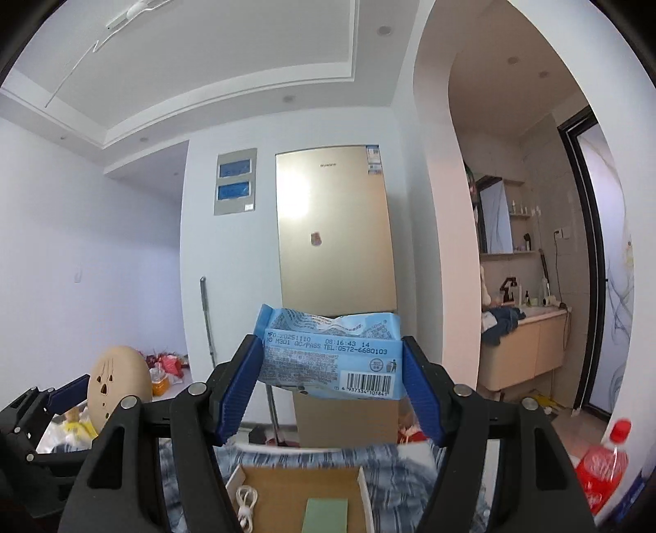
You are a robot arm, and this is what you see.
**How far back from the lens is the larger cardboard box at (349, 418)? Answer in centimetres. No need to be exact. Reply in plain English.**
Measured from the camera, the larger cardboard box at (349, 418) is 110 cm away.

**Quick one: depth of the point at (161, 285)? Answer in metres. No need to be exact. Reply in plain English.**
Relative to the camera, the point at (161, 285) sits at a depth of 2.93 m.

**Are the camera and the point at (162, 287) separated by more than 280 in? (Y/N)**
N.

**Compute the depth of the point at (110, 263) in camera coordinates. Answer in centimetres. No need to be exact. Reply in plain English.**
The point at (110, 263) is at a depth of 206 cm.

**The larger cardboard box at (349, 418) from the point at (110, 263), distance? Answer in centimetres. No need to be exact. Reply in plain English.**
The direct distance between the larger cardboard box at (349, 418) and the point at (110, 263) works out to 287 cm.

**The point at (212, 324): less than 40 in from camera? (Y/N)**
N.

